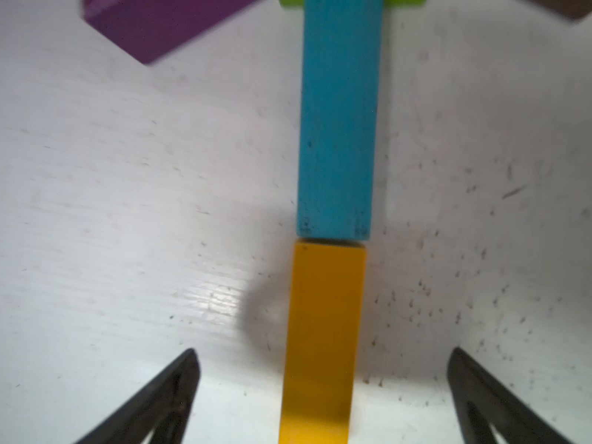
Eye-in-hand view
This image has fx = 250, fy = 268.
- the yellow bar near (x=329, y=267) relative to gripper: Right: 0 inches, up: 1 inch and forward: 1 inch
